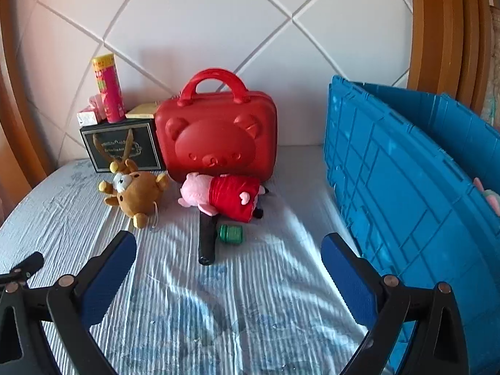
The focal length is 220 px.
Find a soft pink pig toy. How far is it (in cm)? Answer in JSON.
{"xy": [230, 196], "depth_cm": 46.6}
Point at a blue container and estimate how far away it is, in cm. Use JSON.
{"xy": [404, 154], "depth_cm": 20.3}
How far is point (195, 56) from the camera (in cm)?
60.4
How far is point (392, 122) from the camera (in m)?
0.232
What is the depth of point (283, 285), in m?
0.362
